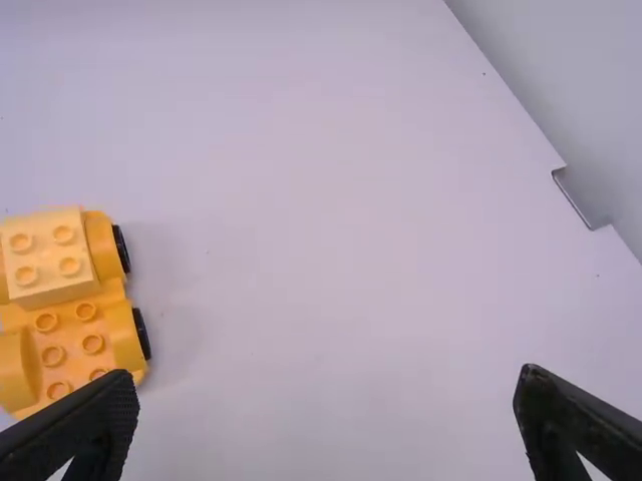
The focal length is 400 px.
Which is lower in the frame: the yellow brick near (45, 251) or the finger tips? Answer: the finger tips
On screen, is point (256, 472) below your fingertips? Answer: yes
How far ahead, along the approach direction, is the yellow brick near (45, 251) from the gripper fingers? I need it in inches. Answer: 3 in
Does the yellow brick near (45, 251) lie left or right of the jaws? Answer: left
